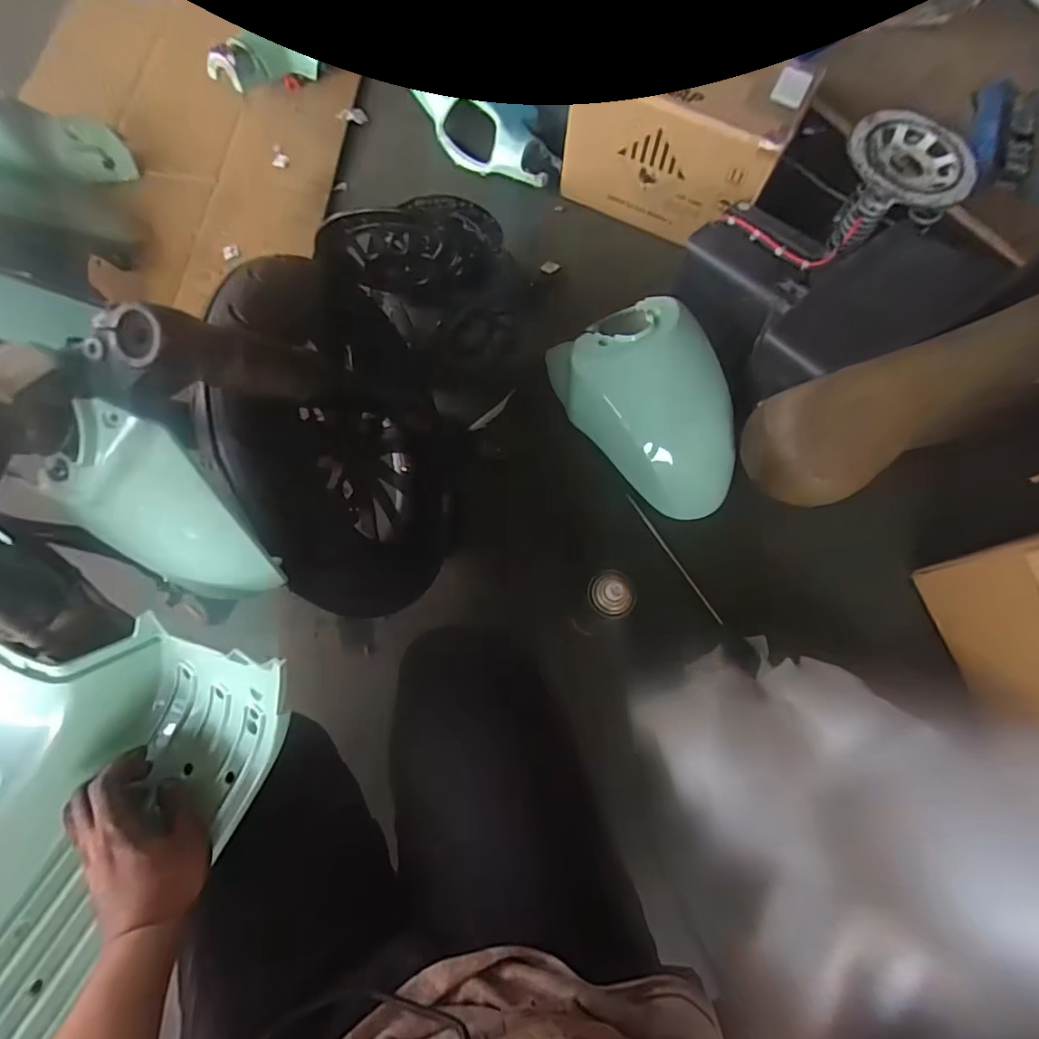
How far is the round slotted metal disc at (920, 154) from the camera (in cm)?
77.9
